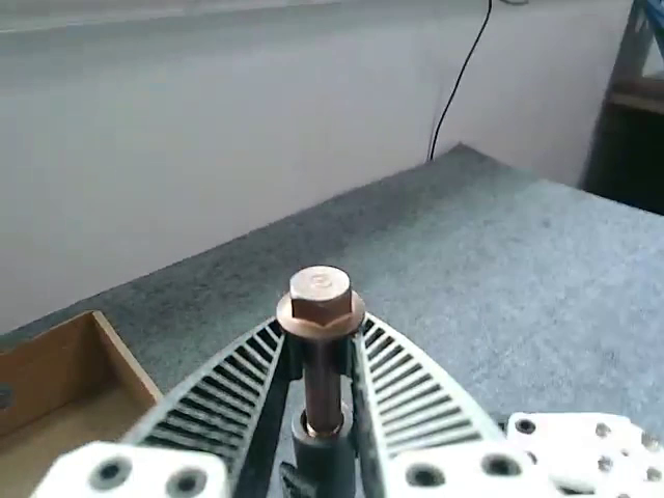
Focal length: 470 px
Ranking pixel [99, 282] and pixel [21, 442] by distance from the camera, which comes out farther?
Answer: Pixel [99, 282] is further away.
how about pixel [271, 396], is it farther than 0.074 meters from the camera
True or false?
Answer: True.
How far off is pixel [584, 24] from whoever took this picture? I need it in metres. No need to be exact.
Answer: Maybe 0.82 meters.
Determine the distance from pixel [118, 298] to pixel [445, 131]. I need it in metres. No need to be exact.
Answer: ~0.51 meters
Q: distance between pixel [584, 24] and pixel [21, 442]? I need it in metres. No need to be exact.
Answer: I get 0.97 meters.
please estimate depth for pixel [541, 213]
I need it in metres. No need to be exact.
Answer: About 0.59 meters from the camera.
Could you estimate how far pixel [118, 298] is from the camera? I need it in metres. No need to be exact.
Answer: Its depth is about 0.43 meters.
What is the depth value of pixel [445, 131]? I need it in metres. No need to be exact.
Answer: Maybe 0.71 meters.
